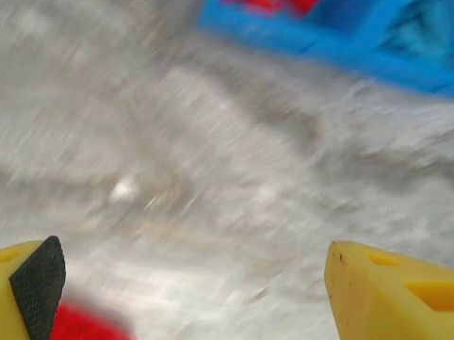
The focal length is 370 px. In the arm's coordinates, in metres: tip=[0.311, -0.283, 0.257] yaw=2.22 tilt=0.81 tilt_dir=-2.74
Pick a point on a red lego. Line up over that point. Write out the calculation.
Red lego: at (78, 330)
Where the gripper would land: (123, 255)
Offset right in the picture ≈ -0.031 m
Offset up in the picture ≈ -0.052 m
Picture right, in the arm's axes = (cos(yaw), sin(yaw)) = (cos(2.22), sin(2.22)) = (-0.605, 0.797)
Picture up, in the arm's axes = (-sin(yaw), cos(yaw)) = (-0.797, -0.605)
Move = offset right * picture right + offset up * picture up = -0.031 * (-0.605, 0.797) + (-0.052) * (-0.797, -0.605) = (0.060, 0.007) m
Target = tip + move = (0.311, -0.283) + (0.060, 0.007) = (0.371, -0.276) m
Distance to move = sqrt(0.060^2 + 0.007^2) = 0.060 m
Lined up before the move (within 0.02 m)? 0.060 >= 0.02, so no
